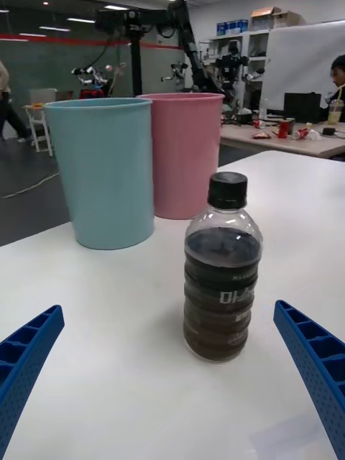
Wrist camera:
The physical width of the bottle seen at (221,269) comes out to 2.5 in.
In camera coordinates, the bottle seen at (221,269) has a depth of 8.9 in.
